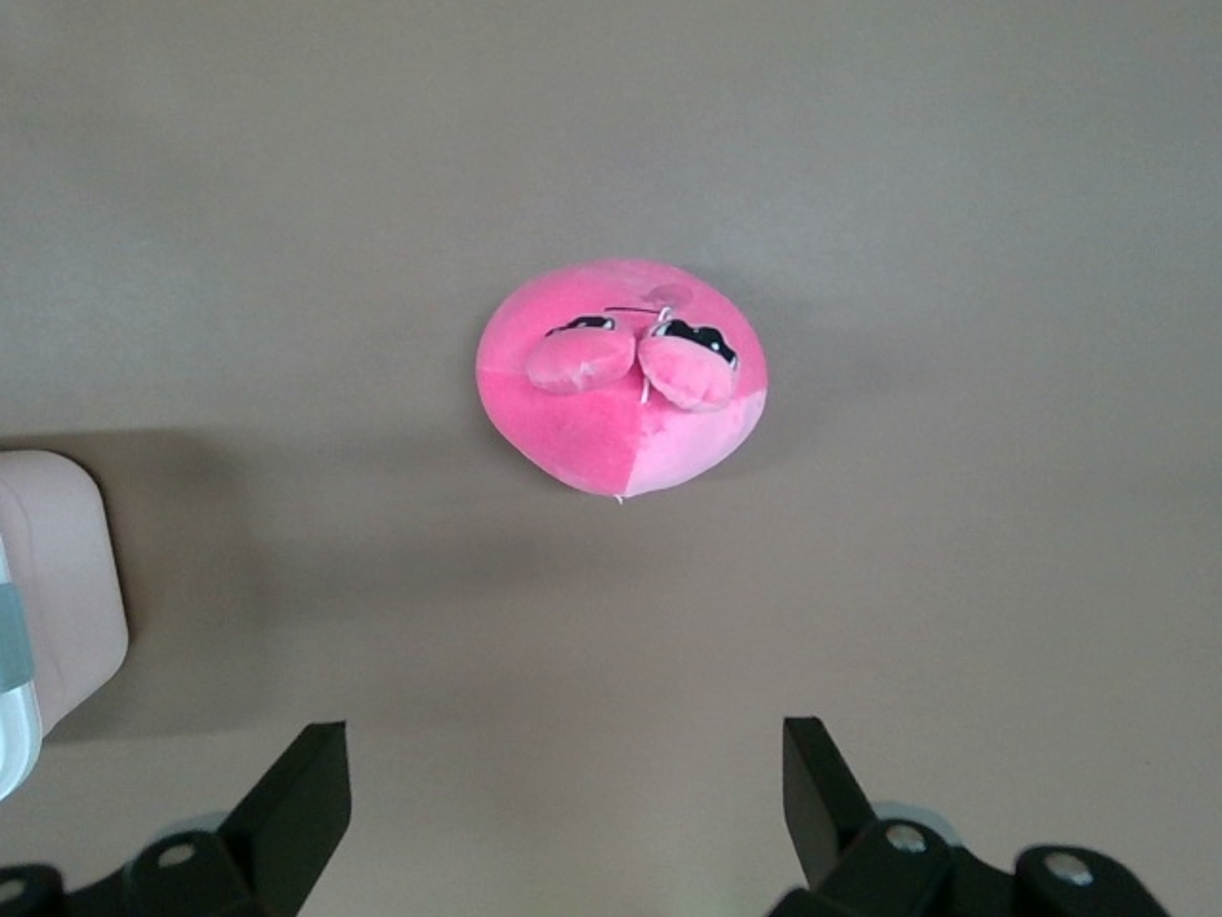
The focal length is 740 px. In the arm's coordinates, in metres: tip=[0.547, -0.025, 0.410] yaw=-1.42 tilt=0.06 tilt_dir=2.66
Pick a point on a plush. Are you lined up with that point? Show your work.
Plush: pixel (621, 373)
Spot straight below the gripper: (610, 479)
Error right in the picture ≈ 0.008 m
Error up in the picture ≈ 0.069 m
Picture right, in the arm's axes = (cos(yaw), sin(yaw)) = (cos(-1.42), sin(-1.42)) = (0.150, -0.989)
Picture up, in the arm's axes = (-sin(yaw), cos(yaw)) = (0.989, 0.150)
Move = error right × picture right + error up × picture up = 0.008 × (0.150, -0.989) + 0.069 × (0.989, 0.150) = (0.069, 0.002) m
New position = tip + move = (0.547, -0.025) + (0.069, 0.002) = (0.616, -0.023) m
Length of the move = √(0.069² + 0.002²) = 0.069 m
Lined up (within 0.02 m)? 0.069 ≥ 0.02, so no
